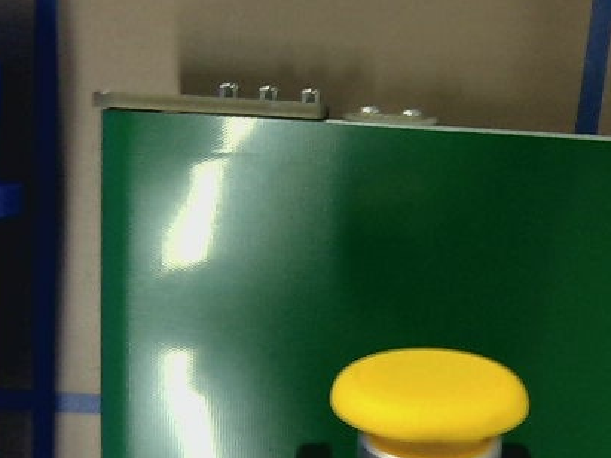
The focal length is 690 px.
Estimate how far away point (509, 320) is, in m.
0.229
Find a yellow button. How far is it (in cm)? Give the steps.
Pixel: (425, 405)
Edge pixels: (332, 393), (526, 414)
Apparent span = √((526 − 332)² + (414 − 393)²) = 195 px
True span ≈ 4.3 cm
Distance = focal length × true span ÷ apparent span = 690 × 4.3 ÷ 195 = 15.2 cm
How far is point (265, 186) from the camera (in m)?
0.221
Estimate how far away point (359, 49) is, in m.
0.280
